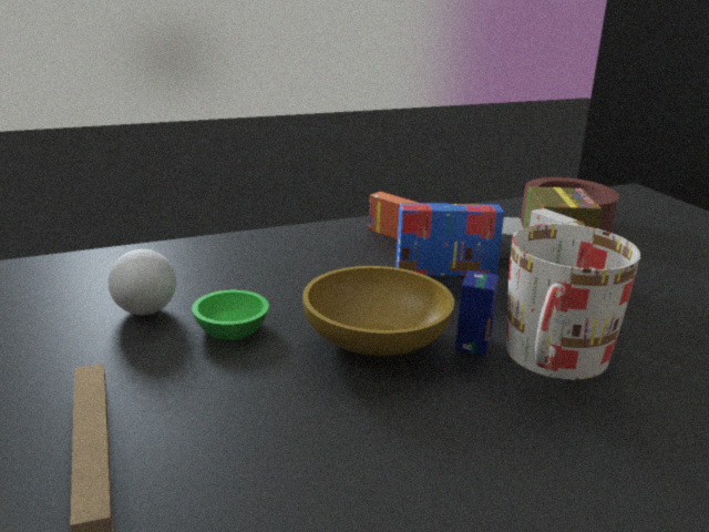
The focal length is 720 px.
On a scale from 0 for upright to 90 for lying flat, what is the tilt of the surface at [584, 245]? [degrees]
3°.
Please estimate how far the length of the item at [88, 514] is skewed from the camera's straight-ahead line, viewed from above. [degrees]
20°.
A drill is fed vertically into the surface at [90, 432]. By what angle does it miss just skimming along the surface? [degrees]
90°.
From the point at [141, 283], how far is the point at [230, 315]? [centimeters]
8 centimeters.
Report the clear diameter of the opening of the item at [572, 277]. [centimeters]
9 centimeters.
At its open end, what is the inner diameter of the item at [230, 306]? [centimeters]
5 centimeters.
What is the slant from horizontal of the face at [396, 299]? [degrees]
43°.
